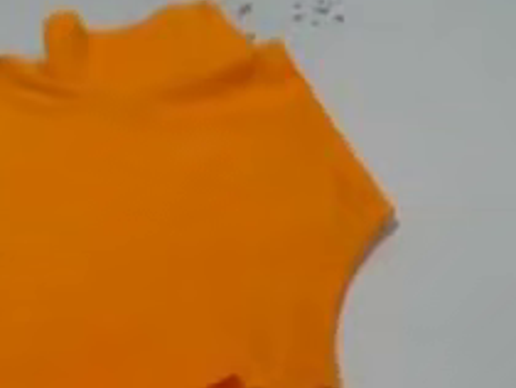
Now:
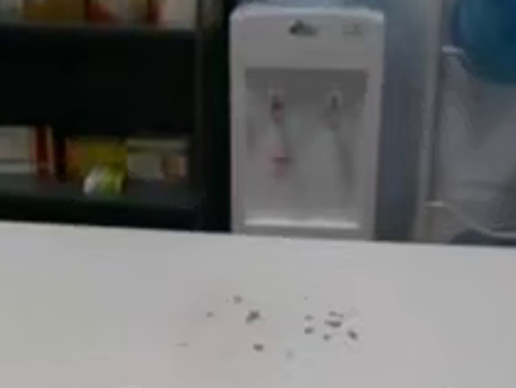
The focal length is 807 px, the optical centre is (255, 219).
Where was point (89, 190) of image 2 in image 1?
out of view
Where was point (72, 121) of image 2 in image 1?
out of view
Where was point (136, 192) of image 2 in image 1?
out of view
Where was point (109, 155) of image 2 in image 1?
out of view
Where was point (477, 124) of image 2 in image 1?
out of view
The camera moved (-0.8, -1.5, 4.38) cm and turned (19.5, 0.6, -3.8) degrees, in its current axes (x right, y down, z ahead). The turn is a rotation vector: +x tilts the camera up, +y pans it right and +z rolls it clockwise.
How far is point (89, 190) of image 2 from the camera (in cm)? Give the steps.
Match in image 1: out of view, so can't triangulate
Estimated depth ≈ 181.5 cm
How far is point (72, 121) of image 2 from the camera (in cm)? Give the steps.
Match in image 1: out of view, so can't triangulate
Estimated depth ≈ 203.4 cm
